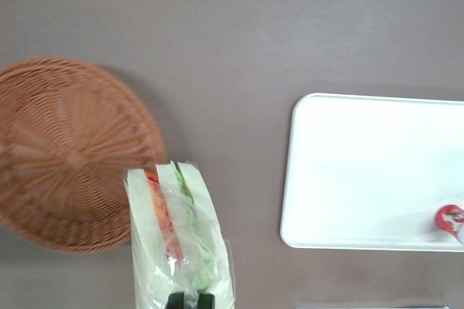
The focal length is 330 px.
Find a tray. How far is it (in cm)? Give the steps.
Position in the image: (377, 162)
Opposite edges: (388, 249), (396, 98)
Size in the image = sqrt((396 - 388)**2 + (249 - 98)**2) = 151 px
True size ~ 26.8 cm
Distance = focal length * true size / size in the image = 330 * 26.8 / 151 = 58.6 cm
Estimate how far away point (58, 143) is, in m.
0.514
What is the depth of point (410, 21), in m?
0.484
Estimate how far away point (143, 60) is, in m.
0.489
